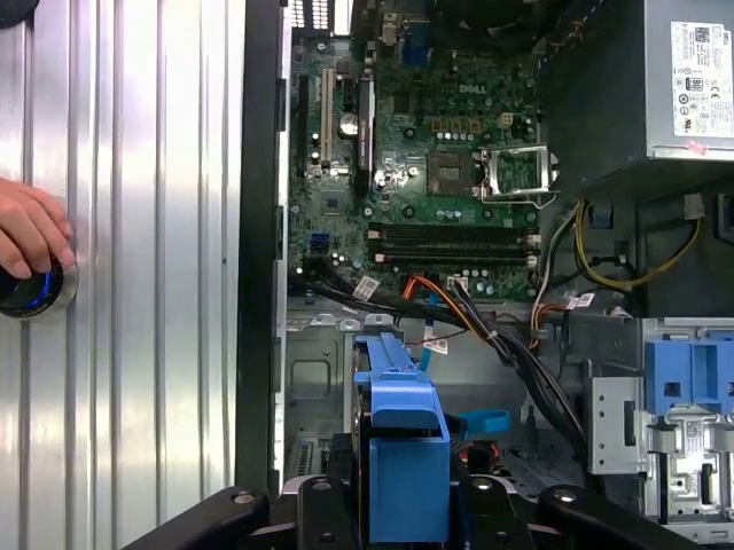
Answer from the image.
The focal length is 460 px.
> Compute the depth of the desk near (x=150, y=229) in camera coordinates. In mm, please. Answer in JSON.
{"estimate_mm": 425}
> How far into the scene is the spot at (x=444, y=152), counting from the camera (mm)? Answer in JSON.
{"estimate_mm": 426}
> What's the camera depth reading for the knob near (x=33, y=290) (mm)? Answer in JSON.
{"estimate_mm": 376}
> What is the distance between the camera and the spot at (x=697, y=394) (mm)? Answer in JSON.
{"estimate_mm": 283}
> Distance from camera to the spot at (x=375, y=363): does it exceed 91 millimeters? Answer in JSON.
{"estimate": true}
